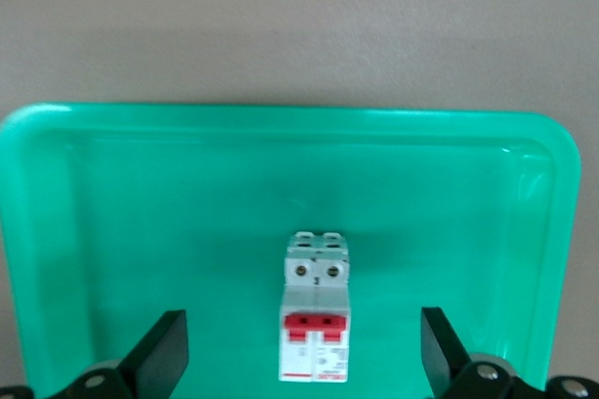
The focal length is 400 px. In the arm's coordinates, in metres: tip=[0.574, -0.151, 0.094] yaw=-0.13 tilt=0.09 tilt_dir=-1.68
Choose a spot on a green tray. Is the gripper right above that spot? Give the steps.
Green tray: at (73, 190)
Where the gripper would land: (310, 248)
Offset right in the image ~ -0.151 m
Offset up in the image ~ 0.031 m
Image right, in the arm's axes = (cos(yaw), sin(yaw)) = (cos(-0.13), sin(-0.13)) = (0.992, -0.130)
Image up, in the arm's axes = (-sin(yaw), cos(yaw)) = (0.130, 0.992)
Move = offset right * image right + offset up * image up = -0.151 * (0.992, -0.130) + 0.031 * (0.130, 0.992) = (-0.146, 0.050) m
Goal = tip + move = (0.574, -0.151) + (-0.146, 0.050) = (0.428, -0.101) m
Length of the move = sqrt((-0.146)**2 + 0.050**2) = 0.154 m
Lined up (within 0.02 m)? 0.154 >= 0.02, so no
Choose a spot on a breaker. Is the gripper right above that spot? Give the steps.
Breaker: at (318, 322)
Where the gripper would land: (310, 248)
Offset right in the image ~ 0.005 m
Offset up in the image ~ -0.025 m
Image right, in the arm's axes = (cos(yaw), sin(yaw)) = (cos(-0.13), sin(-0.13)) = (0.992, -0.130)
Image up, in the arm's axes = (-sin(yaw), cos(yaw)) = (0.130, 0.992)
Move = offset right * image right + offset up * image up = 0.005 * (0.992, -0.130) + (-0.025) * (0.130, 0.992) = (0.002, -0.025) m
Goal = tip + move = (0.574, -0.151) + (0.002, -0.025) = (0.576, -0.176) m
Length of the move = sqrt(0.002**2 + (-0.025)**2) = 0.025 m
Lined up (within 0.02 m)? 0.025 >= 0.02, so no
